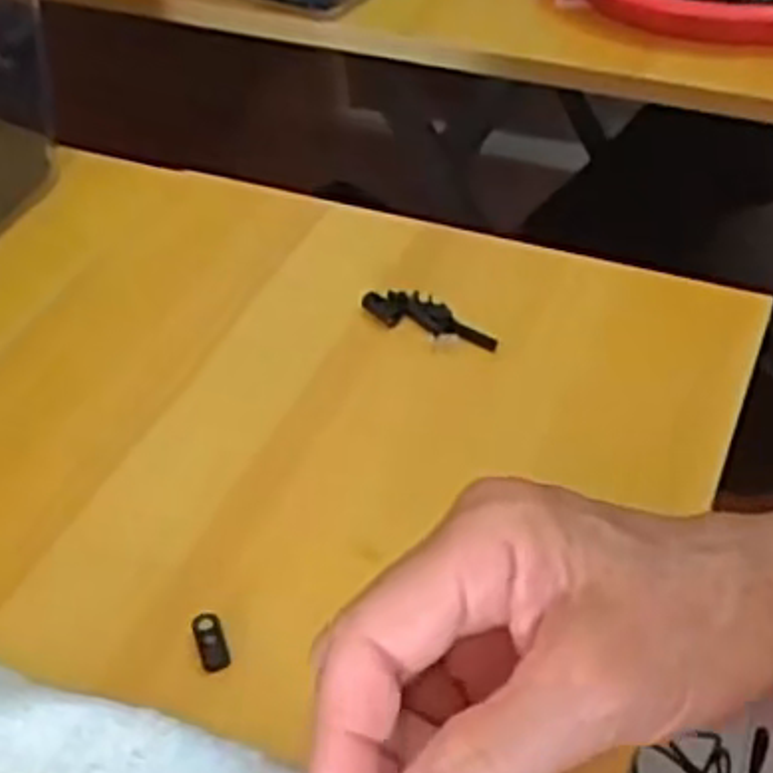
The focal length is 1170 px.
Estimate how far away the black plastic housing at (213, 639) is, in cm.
38.1
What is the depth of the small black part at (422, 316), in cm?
50.0
